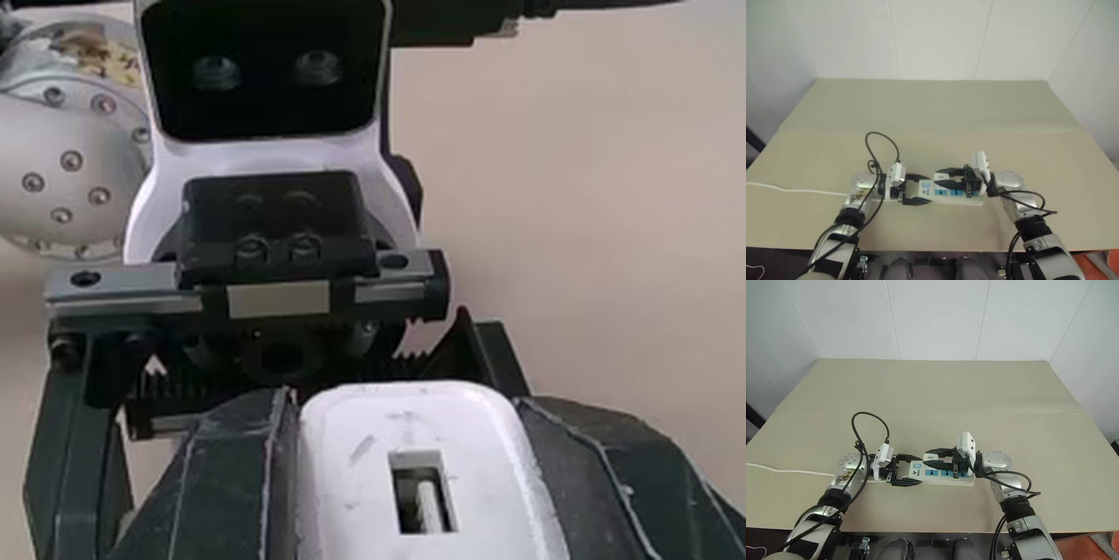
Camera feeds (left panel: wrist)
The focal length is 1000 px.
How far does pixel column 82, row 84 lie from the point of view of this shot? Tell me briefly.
The camera sees pixel column 82, row 84 at a depth of 0.257 m.
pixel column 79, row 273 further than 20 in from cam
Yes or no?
no
